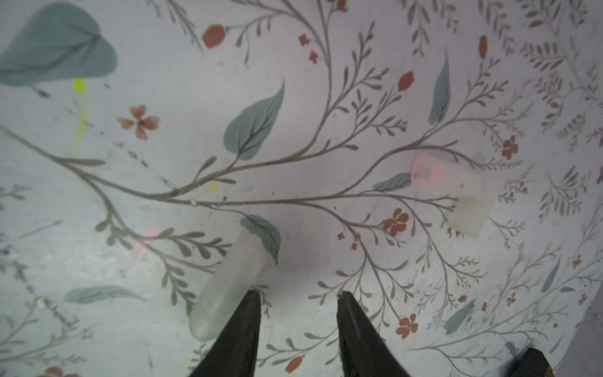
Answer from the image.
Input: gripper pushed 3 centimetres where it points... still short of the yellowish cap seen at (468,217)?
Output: Yes.
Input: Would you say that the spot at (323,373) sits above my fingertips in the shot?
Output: No.
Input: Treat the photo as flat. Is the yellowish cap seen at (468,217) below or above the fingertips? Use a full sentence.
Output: In the photo, the yellowish cap seen at (468,217) is above the fingertips.
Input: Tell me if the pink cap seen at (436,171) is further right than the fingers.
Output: Yes.
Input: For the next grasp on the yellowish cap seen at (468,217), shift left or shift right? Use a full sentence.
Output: Relative to the end effector, the yellowish cap seen at (468,217) falls on the right.
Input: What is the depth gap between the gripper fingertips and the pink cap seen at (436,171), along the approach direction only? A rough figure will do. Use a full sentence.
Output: In the gripper's forward direction, the gap from the tips to the pink cap seen at (436,171) measures 0.04 metres.
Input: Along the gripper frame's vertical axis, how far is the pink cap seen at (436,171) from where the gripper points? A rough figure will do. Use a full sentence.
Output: For the arm to point straight at the pink cap seen at (436,171), its up/down shift in the end effector's frame is 0.04 metres up.
